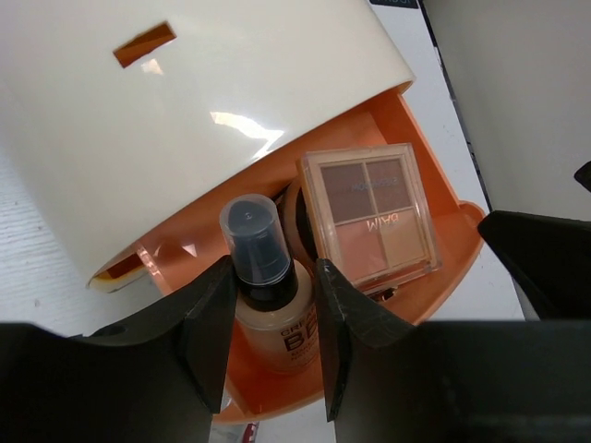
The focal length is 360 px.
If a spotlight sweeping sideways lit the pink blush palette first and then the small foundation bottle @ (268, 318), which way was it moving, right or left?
left

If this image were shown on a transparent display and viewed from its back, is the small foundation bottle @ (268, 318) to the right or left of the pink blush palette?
right

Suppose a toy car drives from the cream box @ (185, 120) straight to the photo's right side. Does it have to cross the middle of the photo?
yes

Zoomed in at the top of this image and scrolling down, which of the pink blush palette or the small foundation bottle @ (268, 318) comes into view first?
the pink blush palette

